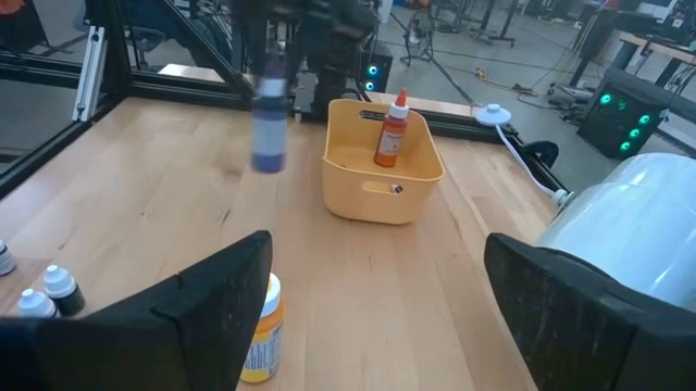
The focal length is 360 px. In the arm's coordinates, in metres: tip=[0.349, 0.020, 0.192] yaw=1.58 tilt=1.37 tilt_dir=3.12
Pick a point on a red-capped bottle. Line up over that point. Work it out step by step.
Red-capped bottle: pixel (393, 129)
Where the gripper would land: below the image
Offset right in the image ≈ 0.070 m
Offset up in the image ≈ 0.384 m
Image right, in the arm's axes = (cos(yaw), sin(yaw)) = (cos(1.58), sin(1.58)) = (-0.009, 1.000)
Image up, in the arm's axes = (-sin(yaw), cos(yaw)) = (-1.000, -0.009)
Move = offset right · image right + offset up · image up = 0.070 · (-0.009, 1.000) + 0.384 · (-1.000, -0.009) = (-0.385, 0.067) m
Goal = tip + move = (0.349, 0.020) + (-0.385, 0.067) = (-0.036, 0.087) m
Length of the move = √((-0.385)² + 0.067²) = 0.391 m
Lined up before the move (within 0.02 m)? 0.391 ≥ 0.02, so no
